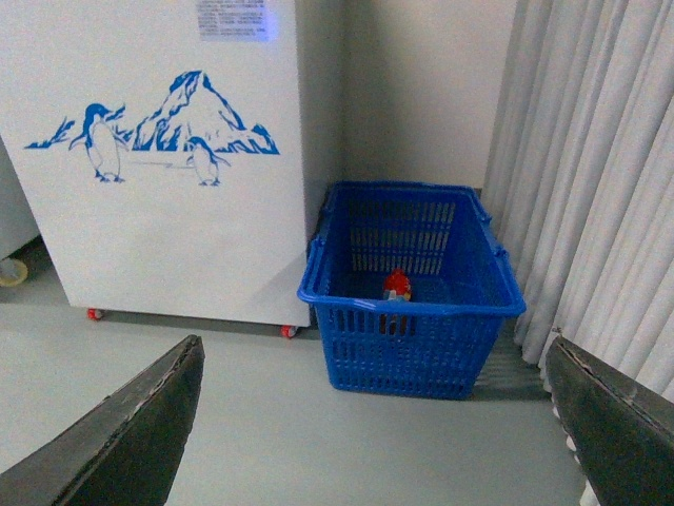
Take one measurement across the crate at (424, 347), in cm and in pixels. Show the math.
Actual size ≈ 33.2 cm
Opposite edges: (302, 280), (521, 298)
Size in pixels = sqrt((521 - 302)^2 + (298 - 280)^2) = 220 px
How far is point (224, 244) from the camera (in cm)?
76.4
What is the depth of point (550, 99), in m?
0.73
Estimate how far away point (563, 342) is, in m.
0.10
